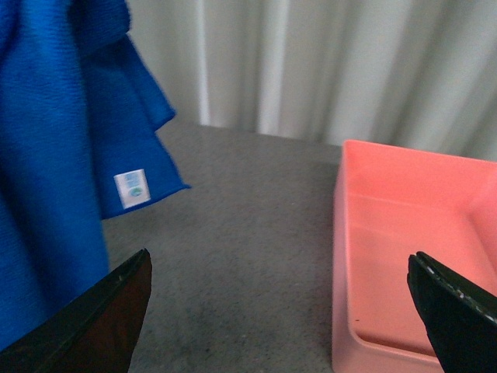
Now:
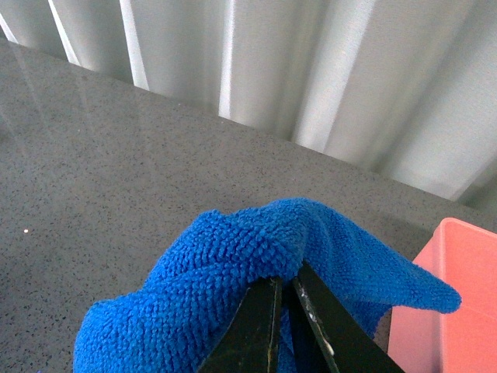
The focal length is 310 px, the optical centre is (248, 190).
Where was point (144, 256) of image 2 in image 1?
[175, 203]
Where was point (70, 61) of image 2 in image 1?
hidden
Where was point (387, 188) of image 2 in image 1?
[323, 148]
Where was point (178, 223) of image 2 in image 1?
[192, 184]
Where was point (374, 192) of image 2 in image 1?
[315, 152]
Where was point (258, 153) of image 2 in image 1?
[234, 141]
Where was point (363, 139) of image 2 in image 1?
[302, 121]
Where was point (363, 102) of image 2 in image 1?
[295, 95]
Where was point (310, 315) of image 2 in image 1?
on the gripper
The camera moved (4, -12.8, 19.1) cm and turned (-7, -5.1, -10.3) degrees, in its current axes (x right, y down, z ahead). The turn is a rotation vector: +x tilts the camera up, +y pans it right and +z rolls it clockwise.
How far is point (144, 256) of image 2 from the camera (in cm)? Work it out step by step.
Same point in image 1: (175, 203)
Lens distortion: small
Corrected for the turn = (175, 203) rotated by (7, 5.1, 10.3) degrees = (205, 155)
Disparity in y = 155 - 256 = -101 px
Pixels from centre = 155 - 190 = -35 px
Depth = (focal length * move down - pixels from centre * move ahead) / disparity = (310 * (-12.8) - (-35) * 19.1) / (-101) = (-3968 - (-668.5)) / (-101) = -3299.5 / (-101) = 32.7 cm
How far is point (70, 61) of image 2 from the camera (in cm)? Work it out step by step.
Same point in image 1: hidden, so can't triangulate
Estimated depth ~ 56.9 cm
